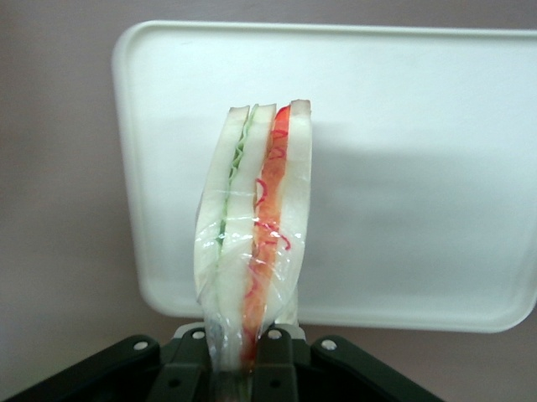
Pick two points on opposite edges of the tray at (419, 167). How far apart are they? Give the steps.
Physical size ≈ 27.5 cm
Opposite edges: (321, 323), (328, 26)
Size in the image = √((328 − 321)² + (323 − 26)²) = 297 px
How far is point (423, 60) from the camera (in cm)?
24.9
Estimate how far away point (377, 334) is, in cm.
34.2
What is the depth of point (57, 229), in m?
0.318
